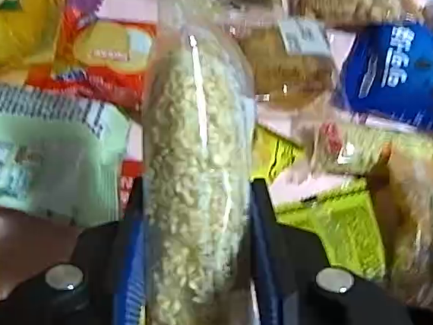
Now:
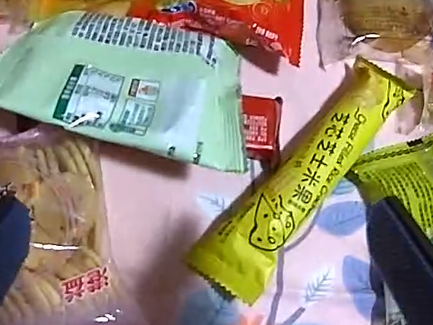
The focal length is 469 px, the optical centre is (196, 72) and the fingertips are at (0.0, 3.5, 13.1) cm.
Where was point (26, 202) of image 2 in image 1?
out of view
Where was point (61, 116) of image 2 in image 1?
out of view
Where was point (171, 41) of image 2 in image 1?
[59, 109]
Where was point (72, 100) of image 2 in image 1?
out of view
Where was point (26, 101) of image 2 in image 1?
out of view
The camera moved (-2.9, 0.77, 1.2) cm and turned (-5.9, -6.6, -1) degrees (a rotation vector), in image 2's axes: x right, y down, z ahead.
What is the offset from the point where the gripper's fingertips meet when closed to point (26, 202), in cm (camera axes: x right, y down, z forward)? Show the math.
Same point in image 1: out of view, so can't triangulate
Depth by eye ≈ 16.5 cm
Right of the camera ≈ -6.5 cm
Down from the camera ≈ 5.0 cm
From the fingertips = (right, down, depth) - fingertips = (-6.5, 5.0, 16.5) - (0.0, 3.5, 13.1) = (-6.5, 1.5, 3.4) cm
Between the fingers? no
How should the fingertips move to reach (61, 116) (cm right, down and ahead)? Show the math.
Same point in image 1: out of view, so can't triangulate
Depth by eye ≈ 16.8 cm
Right of the camera ≈ -5.0 cm
Down from the camera ≈ 1.6 cm
From the fingertips = (right, down, depth) - fingertips = (-5.0, 1.6, 16.8) - (0.0, 3.5, 13.1) = (-5.0, -1.9, 3.7) cm
Between the fingers? no
